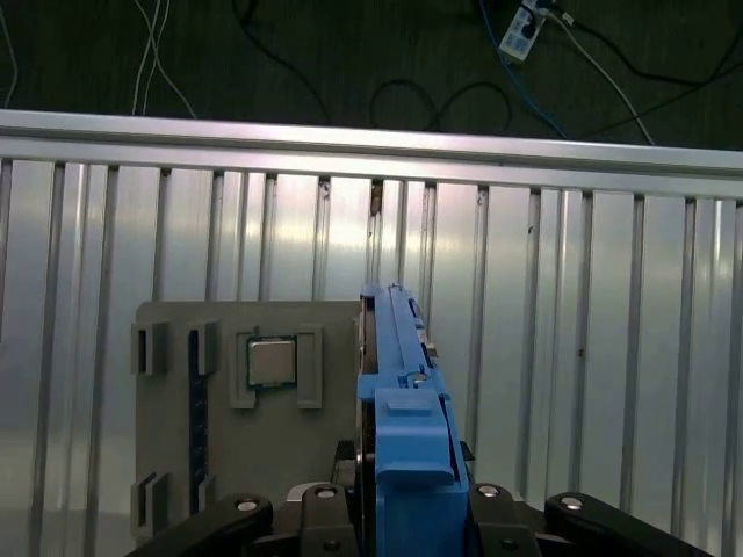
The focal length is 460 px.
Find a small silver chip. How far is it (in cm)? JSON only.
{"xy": [272, 366], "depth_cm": 32.6}
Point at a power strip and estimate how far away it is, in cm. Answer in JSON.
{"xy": [517, 45], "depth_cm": 119.0}
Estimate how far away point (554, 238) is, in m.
0.349
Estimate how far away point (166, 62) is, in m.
1.206
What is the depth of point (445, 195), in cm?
34.9
